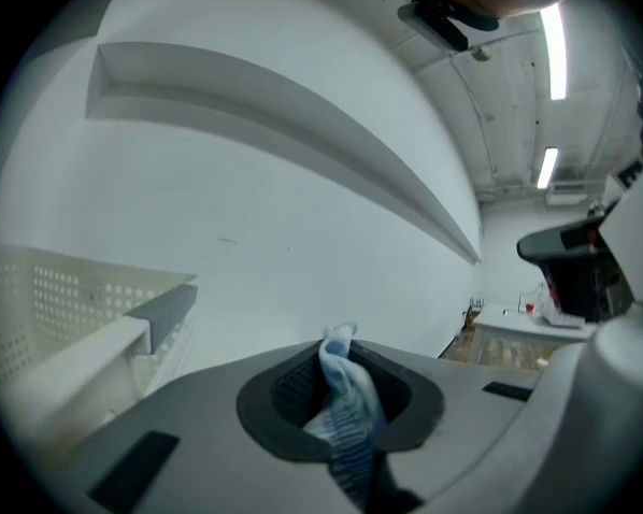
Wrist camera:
Can the camera see the long ledge right now? Write 1 for yes and 0 for no.
1
